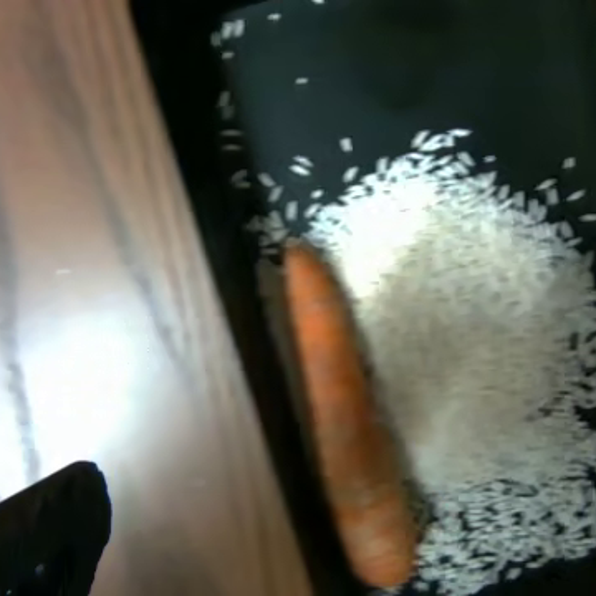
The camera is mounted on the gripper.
Operator: Report the depth value at the carrot stick. Report lengths in centimeters. Return JSON.
Robot: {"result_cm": 18.9}
Operator: Report the depth value at the rice. Report lengths in centimeters. Return JSON.
Robot: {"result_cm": 21.2}
